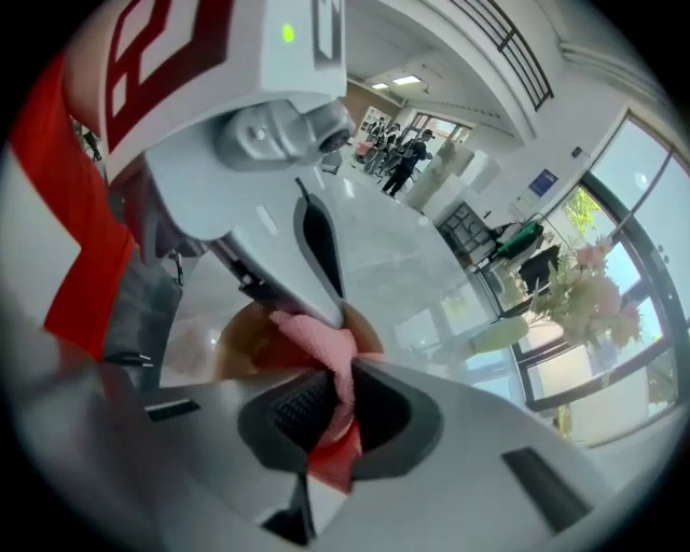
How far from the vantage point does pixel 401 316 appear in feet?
0.846

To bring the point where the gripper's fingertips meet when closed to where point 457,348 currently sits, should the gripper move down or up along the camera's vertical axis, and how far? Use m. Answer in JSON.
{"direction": "down", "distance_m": 0.092}

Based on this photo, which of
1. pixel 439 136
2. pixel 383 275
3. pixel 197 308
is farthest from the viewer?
pixel 439 136

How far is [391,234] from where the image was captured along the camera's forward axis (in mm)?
402

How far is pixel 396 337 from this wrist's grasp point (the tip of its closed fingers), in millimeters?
152

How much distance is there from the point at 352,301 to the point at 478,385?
32.6cm

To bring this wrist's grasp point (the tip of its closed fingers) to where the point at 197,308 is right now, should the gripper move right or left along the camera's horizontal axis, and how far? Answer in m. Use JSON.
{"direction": "left", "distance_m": 0.178}

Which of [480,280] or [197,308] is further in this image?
[480,280]

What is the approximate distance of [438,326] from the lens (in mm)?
285

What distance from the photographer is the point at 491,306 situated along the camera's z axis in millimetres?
2189

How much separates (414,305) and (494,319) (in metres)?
2.813

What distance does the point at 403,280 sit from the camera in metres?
0.314

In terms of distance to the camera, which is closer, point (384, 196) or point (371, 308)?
point (371, 308)

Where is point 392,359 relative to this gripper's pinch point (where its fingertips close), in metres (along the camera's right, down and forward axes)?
(0.070, 0.062, 0.100)

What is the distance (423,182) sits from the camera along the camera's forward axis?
3236 millimetres

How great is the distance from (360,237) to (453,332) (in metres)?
0.281

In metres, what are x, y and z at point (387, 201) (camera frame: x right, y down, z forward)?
(0.146, -0.278, 0.549)

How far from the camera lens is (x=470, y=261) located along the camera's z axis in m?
2.444

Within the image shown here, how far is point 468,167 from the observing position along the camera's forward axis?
225.4 centimetres

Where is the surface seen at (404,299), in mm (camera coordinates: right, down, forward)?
(104, 40, 285)

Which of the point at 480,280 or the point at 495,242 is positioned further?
the point at 480,280

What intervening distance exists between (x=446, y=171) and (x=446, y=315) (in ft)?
12.171

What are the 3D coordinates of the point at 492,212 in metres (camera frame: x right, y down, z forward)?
(2.469, -1.098, 2.113)

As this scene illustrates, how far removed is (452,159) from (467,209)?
1173mm

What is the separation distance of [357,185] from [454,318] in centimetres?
49.7

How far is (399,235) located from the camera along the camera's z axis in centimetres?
41.8

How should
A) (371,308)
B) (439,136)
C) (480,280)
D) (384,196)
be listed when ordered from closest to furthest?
(371,308)
(384,196)
(480,280)
(439,136)
